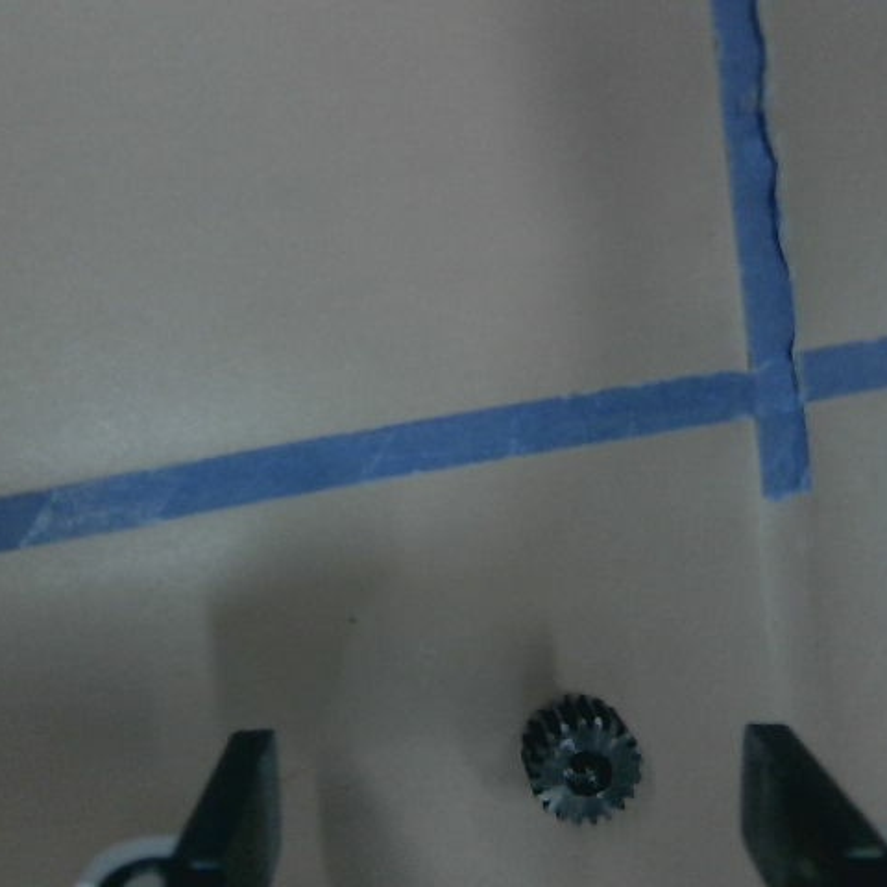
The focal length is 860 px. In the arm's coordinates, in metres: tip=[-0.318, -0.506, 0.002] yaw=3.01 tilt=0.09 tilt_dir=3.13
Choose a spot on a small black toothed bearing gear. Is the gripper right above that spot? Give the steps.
Small black toothed bearing gear: at (579, 753)
Spot straight below the gripper: (497, 730)
Error right in the picture: about 0.014 m
Error up in the picture: about -0.002 m
Picture right, in the arm's axes = (cos(yaw), sin(yaw)) = (cos(3.01), sin(3.01)) = (-0.991, 0.131)
Picture up, in the arm's axes = (-sin(yaw), cos(yaw)) = (-0.131, -0.991)
Move = error right * picture right + error up * picture up = 0.014 * (-0.991, 0.131) + (-0.002) * (-0.131, -0.991) = (-0.014, 0.004) m
New position = tip + move = (-0.318, -0.506) + (-0.014, 0.004) = (-0.332, -0.502) m
Length of the move = sqrt((-0.014)^2 + 0.004^2) = 0.015 m
Lined up (within 0.02 m)? 0.015 < 0.02, so yes
